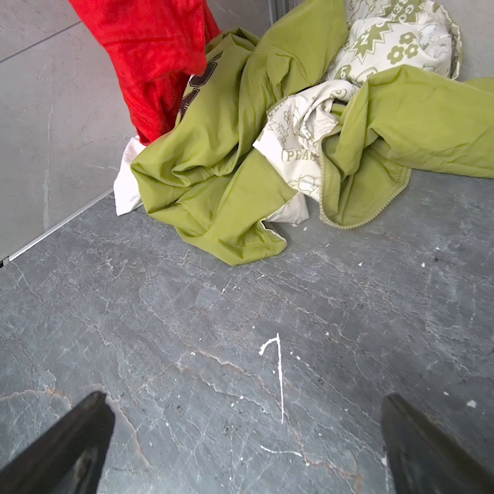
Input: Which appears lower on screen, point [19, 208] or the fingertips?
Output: the fingertips
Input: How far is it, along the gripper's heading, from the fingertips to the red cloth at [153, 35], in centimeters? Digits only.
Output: 24.0
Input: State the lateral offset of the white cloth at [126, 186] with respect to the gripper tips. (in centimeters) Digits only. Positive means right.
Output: -16.8
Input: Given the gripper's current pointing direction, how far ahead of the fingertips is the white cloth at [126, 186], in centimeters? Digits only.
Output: 33.4
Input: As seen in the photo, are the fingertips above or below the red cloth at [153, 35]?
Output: below
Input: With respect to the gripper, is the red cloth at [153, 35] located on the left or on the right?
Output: left
